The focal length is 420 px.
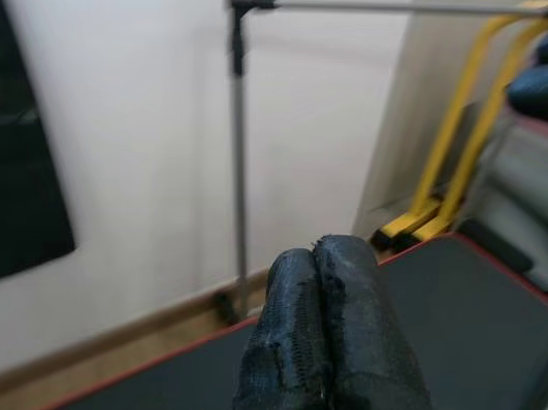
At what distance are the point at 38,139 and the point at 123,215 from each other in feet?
0.756

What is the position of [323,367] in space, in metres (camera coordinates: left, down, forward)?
(-0.008, 0.025, 0.065)

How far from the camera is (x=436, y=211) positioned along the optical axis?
4.416 feet

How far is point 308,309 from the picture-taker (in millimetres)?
74

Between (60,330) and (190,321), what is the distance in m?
0.300

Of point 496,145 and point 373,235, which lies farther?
point 373,235

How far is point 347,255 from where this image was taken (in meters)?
0.084

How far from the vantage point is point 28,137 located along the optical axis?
22.52 inches

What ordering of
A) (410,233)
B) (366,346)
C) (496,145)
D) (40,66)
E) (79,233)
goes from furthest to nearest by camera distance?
(410,233) > (496,145) > (79,233) > (40,66) > (366,346)

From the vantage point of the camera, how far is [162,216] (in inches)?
32.55

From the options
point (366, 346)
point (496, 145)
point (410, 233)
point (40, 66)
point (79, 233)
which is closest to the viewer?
point (366, 346)

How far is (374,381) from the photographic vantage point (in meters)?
0.060

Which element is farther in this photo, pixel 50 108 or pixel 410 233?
pixel 410 233

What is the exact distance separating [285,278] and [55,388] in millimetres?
1024

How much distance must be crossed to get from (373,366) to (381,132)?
1026mm

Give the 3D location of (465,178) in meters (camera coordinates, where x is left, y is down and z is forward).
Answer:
(-0.553, -0.074, 1.185)

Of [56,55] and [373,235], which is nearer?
[56,55]

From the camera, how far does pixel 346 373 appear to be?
0.203ft

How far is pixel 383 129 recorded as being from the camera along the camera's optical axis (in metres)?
1.031

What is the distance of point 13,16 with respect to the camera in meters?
0.509

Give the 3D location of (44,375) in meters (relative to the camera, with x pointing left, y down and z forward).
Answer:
(0.479, 0.358, 0.918)

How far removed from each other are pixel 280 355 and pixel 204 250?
89.3 cm

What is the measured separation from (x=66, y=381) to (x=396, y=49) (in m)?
1.005
